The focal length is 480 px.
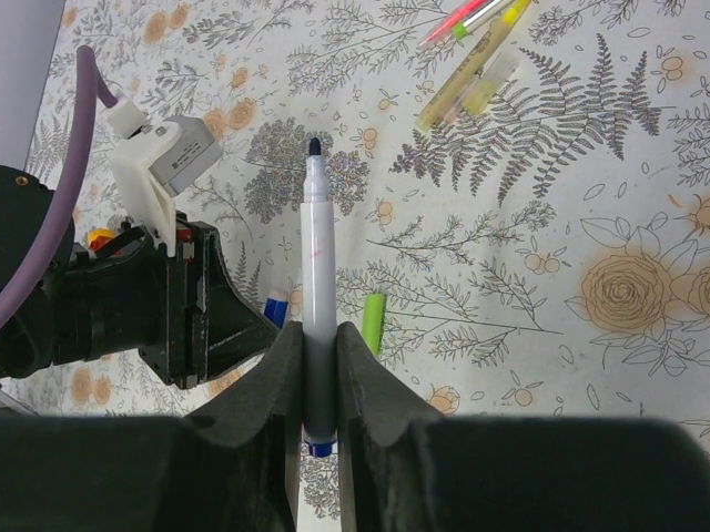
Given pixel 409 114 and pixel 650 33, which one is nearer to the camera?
pixel 650 33

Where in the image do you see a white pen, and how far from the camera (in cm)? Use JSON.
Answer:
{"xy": [318, 266], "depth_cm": 12.8}

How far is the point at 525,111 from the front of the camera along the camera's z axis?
0.301 meters

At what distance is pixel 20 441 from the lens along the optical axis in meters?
0.032

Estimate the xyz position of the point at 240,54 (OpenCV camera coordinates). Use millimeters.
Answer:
(-108, -198, 444)

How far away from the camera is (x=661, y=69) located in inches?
10.51

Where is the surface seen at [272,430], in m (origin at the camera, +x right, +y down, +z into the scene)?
(-0.012, 0.025, 0.070)

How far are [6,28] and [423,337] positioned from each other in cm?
79.6

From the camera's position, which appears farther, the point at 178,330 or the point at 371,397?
the point at 178,330

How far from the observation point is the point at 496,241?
29.6 centimetres

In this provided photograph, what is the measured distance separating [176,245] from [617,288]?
0.235 meters

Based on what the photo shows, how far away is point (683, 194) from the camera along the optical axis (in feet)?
0.828

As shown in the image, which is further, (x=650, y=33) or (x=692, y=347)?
(x=650, y=33)

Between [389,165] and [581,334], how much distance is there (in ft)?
0.539

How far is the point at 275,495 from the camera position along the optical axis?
72mm

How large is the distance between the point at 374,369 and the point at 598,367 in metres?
0.203

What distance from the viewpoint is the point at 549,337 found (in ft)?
0.893

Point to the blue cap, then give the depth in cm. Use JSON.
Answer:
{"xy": [276, 307], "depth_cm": 36.3}

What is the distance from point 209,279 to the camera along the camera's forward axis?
0.278 meters
